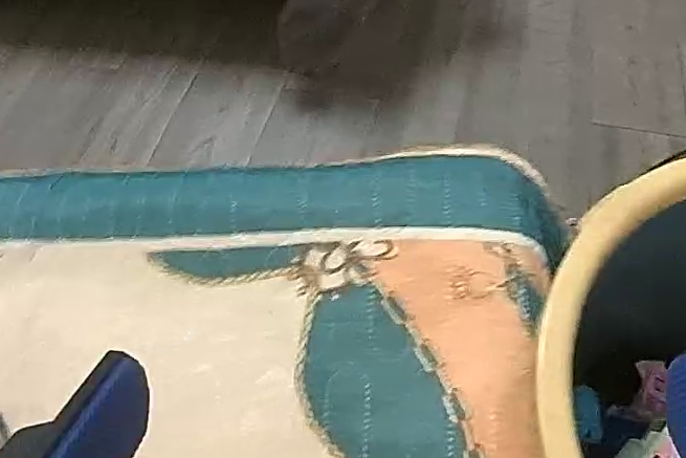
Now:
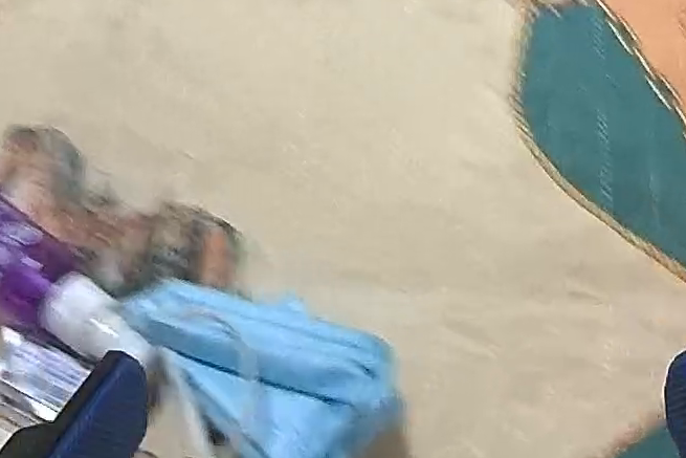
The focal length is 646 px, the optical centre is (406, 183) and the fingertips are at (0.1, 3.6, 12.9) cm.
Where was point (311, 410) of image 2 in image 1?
out of view
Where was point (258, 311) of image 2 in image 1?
out of view
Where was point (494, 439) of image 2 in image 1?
out of view
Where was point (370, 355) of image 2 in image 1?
out of view
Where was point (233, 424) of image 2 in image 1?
out of view
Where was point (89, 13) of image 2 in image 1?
[6, 309]
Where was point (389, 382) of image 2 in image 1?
out of view
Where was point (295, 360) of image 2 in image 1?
out of view
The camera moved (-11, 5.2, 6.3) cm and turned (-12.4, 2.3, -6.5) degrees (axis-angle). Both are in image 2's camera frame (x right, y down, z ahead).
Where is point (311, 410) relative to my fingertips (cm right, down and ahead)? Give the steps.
In image 1: out of view, so can't triangulate
Depth by eye ~ 16.9 cm
Right of the camera ~ -2.6 cm
Down from the camera ~ 6.3 cm
From the fingertips = (right, down, depth) - fingertips = (-2.6, 6.3, 16.9) - (0.1, 3.6, 12.9) = (-2.7, 2.7, 4.0) cm
Between the fingers? no
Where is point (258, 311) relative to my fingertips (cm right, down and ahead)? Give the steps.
In image 1: out of view, so can't triangulate
Depth by eye ~ 18.1 cm
Right of the camera ~ -4.3 cm
Down from the camera ~ 3.7 cm
From the fingertips = (right, down, depth) - fingertips = (-4.3, 3.7, 18.1) - (0.1, 3.6, 12.9) = (-4.4, 0.1, 5.2) cm
Between the fingers? no
